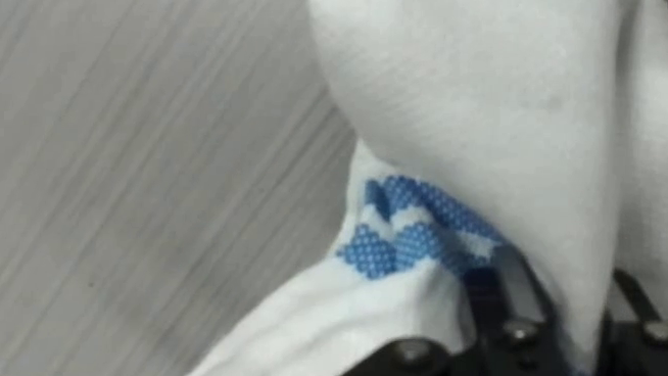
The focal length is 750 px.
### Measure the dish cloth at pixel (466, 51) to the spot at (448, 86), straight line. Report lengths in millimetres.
Approx. 7 mm.

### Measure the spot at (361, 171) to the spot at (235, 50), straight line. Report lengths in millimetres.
Approx. 42 mm.

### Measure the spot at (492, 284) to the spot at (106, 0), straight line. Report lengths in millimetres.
Approx. 115 mm.

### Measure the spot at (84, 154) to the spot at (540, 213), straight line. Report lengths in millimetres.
Approx. 118 mm.

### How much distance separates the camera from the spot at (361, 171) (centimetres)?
Approx. 17.8 cm.

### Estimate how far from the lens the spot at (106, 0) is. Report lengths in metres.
Approx. 0.189 m.

